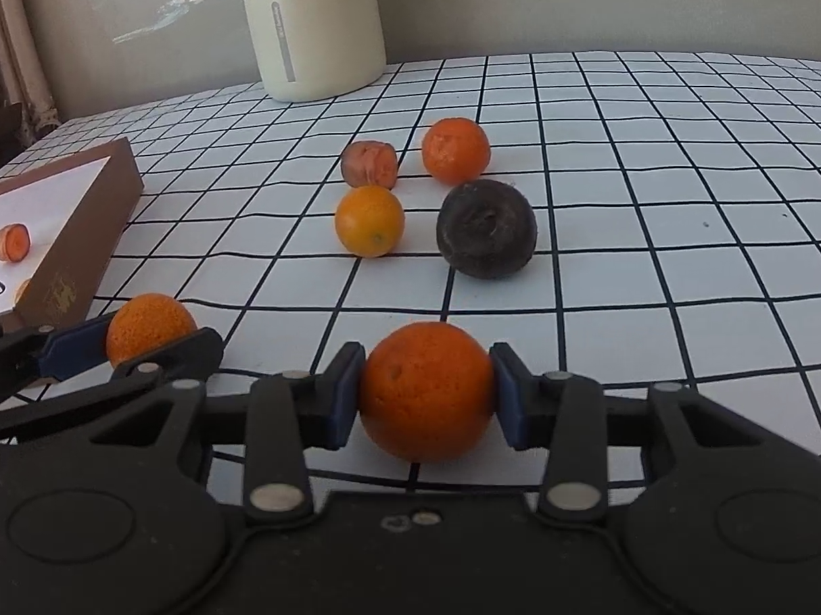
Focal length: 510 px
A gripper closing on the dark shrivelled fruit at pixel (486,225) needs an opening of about 1.7 inches.
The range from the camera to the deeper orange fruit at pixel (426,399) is 4.4 inches.
